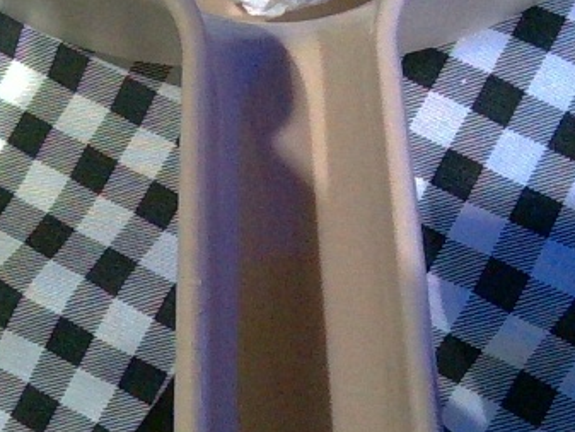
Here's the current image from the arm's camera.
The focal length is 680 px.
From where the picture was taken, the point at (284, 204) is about 0.096 meters away.
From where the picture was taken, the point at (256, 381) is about 0.087 meters away.
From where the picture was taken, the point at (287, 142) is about 0.099 meters away.
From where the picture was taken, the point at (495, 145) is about 0.167 meters away.
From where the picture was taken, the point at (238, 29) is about 0.105 meters away.
